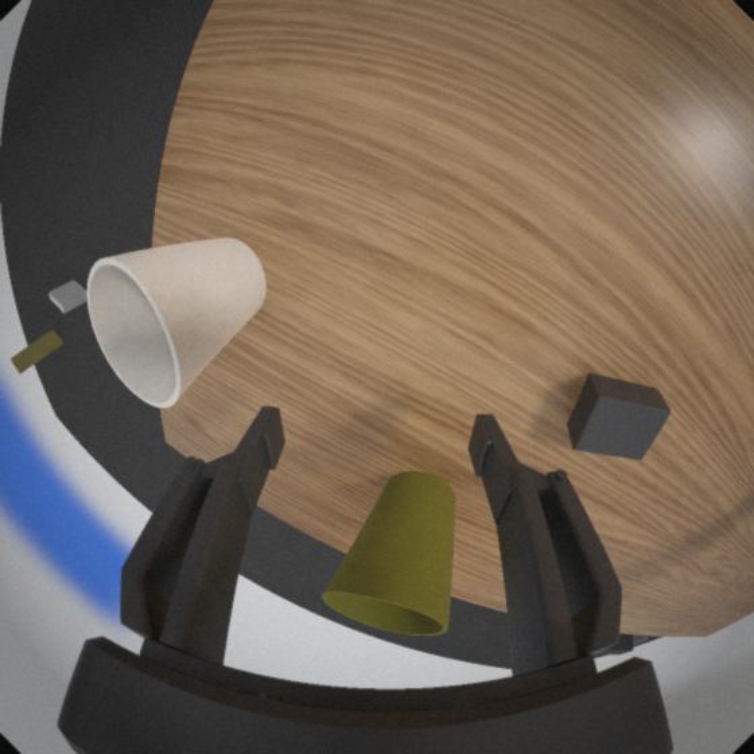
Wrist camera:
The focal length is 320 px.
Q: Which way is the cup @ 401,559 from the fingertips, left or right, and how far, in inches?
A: right 0.6 inches
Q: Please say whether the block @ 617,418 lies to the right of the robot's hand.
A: yes
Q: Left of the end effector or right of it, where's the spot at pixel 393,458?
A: right
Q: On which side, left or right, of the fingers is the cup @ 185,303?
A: left
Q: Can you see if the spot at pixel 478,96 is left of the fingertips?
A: no
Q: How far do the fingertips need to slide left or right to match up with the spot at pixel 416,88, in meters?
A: right 0.017 meters
